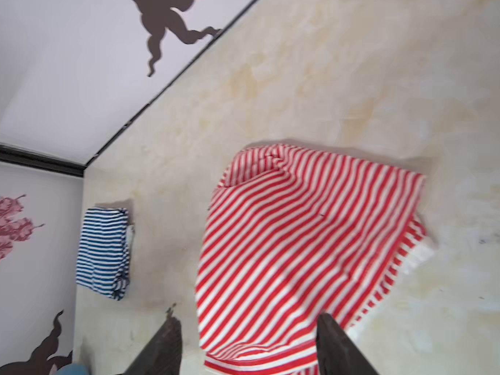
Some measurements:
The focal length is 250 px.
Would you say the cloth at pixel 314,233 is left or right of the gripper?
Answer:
Right.
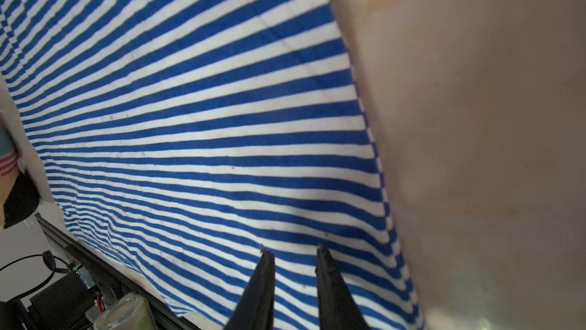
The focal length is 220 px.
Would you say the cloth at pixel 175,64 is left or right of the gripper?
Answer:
Left.
